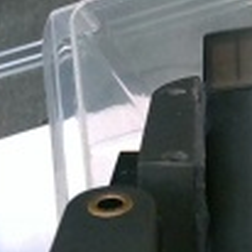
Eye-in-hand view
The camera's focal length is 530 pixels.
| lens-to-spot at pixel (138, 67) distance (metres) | 0.174 |
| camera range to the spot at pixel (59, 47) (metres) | 0.153 |
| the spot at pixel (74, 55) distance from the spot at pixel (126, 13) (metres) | 0.020 |
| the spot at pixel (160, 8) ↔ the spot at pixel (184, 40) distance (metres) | 0.014 |
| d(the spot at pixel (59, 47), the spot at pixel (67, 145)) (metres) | 0.029 |
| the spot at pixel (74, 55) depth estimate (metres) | 0.152 |
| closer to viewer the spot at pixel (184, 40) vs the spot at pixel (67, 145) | spot at pixel (67, 145) |
